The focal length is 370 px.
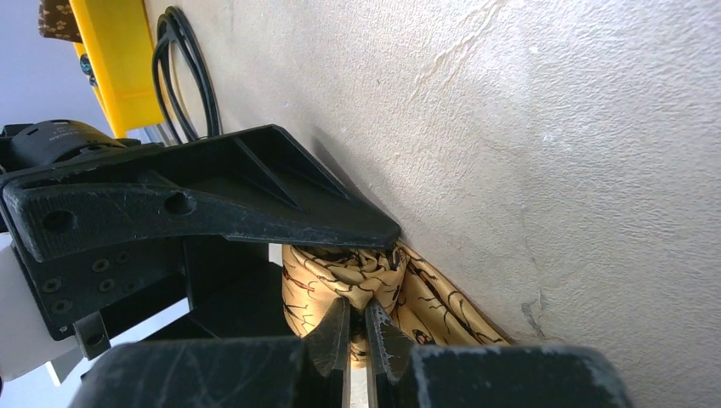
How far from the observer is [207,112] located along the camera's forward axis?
29.6 cm

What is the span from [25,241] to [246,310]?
0.296 feet

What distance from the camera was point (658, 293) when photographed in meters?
0.08

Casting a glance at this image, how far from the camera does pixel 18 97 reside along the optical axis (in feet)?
1.89

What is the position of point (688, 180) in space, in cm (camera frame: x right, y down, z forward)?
(6.3, -0.6, 7.2)

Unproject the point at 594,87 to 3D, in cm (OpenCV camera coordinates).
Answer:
(5.0, -2.7, 8.0)

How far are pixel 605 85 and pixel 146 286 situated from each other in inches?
6.99

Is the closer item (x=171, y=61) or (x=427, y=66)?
(x=427, y=66)

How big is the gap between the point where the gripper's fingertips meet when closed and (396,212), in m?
0.04

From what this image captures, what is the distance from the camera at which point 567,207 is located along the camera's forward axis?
0.305ft

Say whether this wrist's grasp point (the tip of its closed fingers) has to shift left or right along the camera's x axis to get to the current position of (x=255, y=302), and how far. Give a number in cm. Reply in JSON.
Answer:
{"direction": "left", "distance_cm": 5.3}

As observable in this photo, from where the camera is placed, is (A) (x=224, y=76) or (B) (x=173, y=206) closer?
(B) (x=173, y=206)

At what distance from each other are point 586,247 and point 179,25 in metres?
0.32

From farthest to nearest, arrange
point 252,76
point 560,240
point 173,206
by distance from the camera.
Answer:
1. point 252,76
2. point 173,206
3. point 560,240

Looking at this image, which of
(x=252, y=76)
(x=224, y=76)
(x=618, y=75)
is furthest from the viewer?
(x=224, y=76)

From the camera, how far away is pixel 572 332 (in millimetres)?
103

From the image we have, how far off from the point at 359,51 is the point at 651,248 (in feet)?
0.36

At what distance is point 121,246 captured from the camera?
146mm

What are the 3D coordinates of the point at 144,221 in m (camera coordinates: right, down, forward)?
(-0.075, 0.004, 0.123)

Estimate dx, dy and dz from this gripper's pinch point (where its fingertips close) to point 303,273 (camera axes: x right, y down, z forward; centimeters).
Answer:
(-2.3, -1.0, 0.0)

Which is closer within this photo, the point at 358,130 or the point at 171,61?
the point at 358,130

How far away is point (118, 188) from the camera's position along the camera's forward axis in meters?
0.12

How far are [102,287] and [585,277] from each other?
0.17 metres

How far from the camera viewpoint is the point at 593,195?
0.285 feet

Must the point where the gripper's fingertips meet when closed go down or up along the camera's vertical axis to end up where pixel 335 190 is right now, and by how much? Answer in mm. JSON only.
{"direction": "up", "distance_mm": 44}

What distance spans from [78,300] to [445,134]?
149mm

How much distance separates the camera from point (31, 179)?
0.11m
